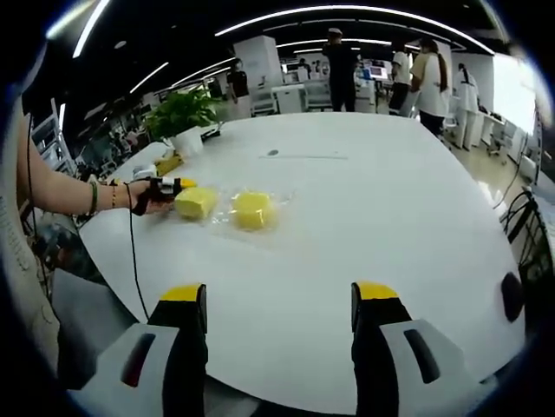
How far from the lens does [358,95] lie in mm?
2360

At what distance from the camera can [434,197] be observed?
310 millimetres

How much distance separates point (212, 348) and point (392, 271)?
0.28 meters

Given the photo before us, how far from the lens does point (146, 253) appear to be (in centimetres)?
34.2

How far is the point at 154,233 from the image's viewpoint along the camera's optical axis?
1.288 ft

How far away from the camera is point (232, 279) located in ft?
0.89

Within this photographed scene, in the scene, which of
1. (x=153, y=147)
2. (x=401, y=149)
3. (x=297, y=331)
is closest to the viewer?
(x=297, y=331)

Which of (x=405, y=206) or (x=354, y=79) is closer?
(x=405, y=206)

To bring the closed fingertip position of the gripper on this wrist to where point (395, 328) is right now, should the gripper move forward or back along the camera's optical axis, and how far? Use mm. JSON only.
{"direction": "back", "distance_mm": 76}

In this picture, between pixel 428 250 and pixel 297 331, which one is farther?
pixel 428 250

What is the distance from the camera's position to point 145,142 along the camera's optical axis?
414.3 cm

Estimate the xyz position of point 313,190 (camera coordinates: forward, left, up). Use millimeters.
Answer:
(407, -78, 33)

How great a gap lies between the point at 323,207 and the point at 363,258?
0.14 metres

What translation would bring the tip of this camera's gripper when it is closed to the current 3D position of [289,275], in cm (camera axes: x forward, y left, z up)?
(13.3, -0.5, -5.1)

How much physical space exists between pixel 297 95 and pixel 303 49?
354.2 centimetres

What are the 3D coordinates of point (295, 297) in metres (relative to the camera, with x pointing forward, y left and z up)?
(0.232, -0.023, -0.129)

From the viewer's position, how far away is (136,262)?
1.055 ft

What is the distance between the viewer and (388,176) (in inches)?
15.63

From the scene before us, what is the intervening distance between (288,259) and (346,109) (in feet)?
9.31

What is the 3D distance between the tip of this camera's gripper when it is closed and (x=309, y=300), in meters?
0.13

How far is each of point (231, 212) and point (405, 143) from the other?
24.91 inches

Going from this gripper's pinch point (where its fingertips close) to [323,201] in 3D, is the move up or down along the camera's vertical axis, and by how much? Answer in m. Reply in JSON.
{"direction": "up", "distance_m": 0.064}

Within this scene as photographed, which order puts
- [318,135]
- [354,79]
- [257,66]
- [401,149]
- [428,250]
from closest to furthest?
[428,250]
[401,149]
[318,135]
[354,79]
[257,66]

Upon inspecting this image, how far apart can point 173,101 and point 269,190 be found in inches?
24.00

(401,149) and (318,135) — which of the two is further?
(318,135)

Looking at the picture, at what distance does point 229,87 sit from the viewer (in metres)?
2.62

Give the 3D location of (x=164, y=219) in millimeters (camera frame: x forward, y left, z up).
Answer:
(430, 312, -39)
